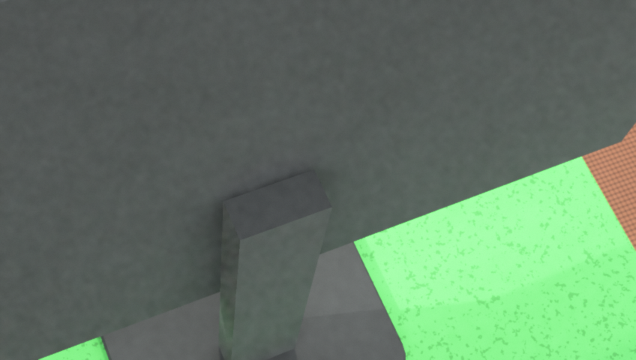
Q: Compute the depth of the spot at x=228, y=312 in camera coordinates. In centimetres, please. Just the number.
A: 68.9
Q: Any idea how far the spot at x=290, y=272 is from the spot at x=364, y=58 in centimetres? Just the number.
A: 19.3
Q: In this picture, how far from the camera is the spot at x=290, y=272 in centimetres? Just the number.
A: 63.7
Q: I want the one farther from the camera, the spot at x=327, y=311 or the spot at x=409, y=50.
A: spot at x=327, y=311
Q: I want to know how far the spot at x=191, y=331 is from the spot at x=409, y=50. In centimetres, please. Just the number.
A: 38.5
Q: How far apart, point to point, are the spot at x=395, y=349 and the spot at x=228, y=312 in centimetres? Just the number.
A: 18.3
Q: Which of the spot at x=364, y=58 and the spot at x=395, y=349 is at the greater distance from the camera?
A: spot at x=395, y=349
